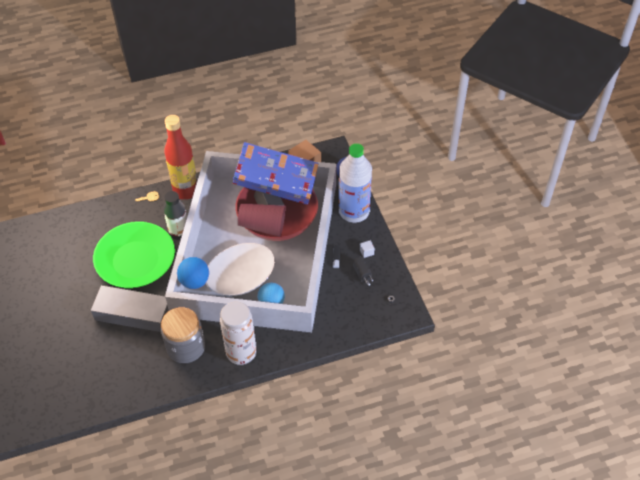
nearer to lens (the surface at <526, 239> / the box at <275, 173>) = box at <275, 173>
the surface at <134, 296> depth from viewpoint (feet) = 6
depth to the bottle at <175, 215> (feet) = 6
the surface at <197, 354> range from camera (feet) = 6
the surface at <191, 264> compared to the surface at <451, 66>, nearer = surface at <191, 264>
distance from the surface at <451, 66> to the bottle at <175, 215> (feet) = 6
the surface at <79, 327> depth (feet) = 6
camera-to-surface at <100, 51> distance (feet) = 12
